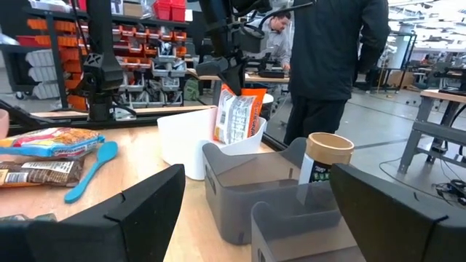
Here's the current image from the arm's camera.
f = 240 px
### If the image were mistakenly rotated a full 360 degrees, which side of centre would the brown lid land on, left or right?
right

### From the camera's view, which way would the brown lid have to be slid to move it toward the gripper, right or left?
left

